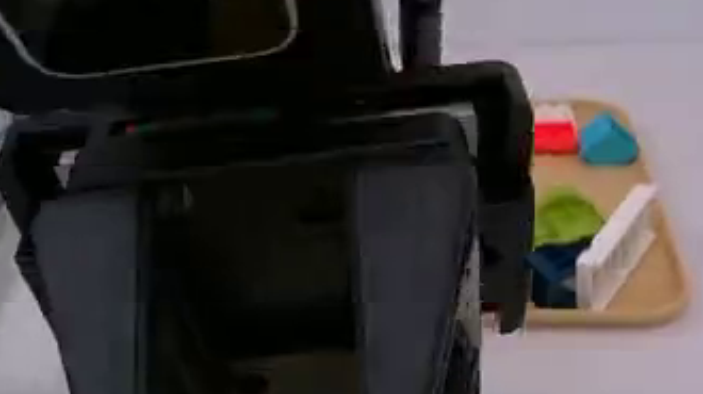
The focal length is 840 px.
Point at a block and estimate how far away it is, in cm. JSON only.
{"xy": [606, 143], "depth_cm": 63.6}
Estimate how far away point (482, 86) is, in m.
0.158
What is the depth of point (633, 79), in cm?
75.6
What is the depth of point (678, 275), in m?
0.529
